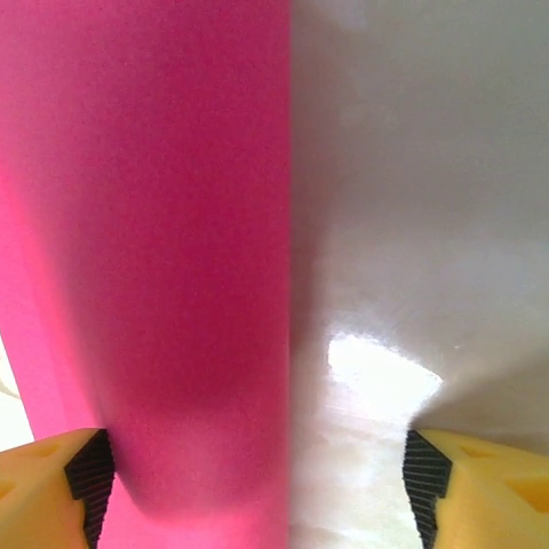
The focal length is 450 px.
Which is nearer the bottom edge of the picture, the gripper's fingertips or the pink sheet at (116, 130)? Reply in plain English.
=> The gripper's fingertips are nearer the bottom of the picture than the pink sheet at (116, 130).
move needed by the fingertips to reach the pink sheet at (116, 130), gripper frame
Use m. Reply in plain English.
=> About 0.024 metres to the left, 0.062 metres up and 0.010 metres forward.
